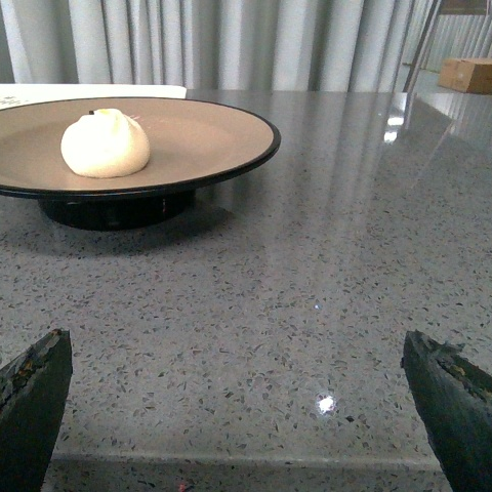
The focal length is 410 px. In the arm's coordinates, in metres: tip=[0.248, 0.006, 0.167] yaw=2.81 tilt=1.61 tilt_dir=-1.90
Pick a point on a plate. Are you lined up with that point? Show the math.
Plate: pixel (3, 151)
Spot straight below the gripper: (226, 466)
Offset right in the image ≈ -0.146 m
Offset up in the image ≈ 0.208 m
Image right, in the arm's axes = (cos(yaw), sin(yaw)) = (cos(2.81), sin(2.81)) = (-0.946, 0.326)
Image up, in the arm's axes = (-sin(yaw), cos(yaw)) = (-0.326, -0.946)
Move = offset right × image right + offset up × image up = -0.146 × (-0.946, 0.326) + 0.208 × (-0.326, -0.946) = (0.070, -0.244) m
Goal = tip + move = (0.248, 0.006) + (0.070, -0.244) = (0.318, -0.238) m
Length of the move = √(0.070² + (-0.244)²) = 0.254 m
Lined up (within 0.02 m)? 0.254 ≥ 0.02, so no
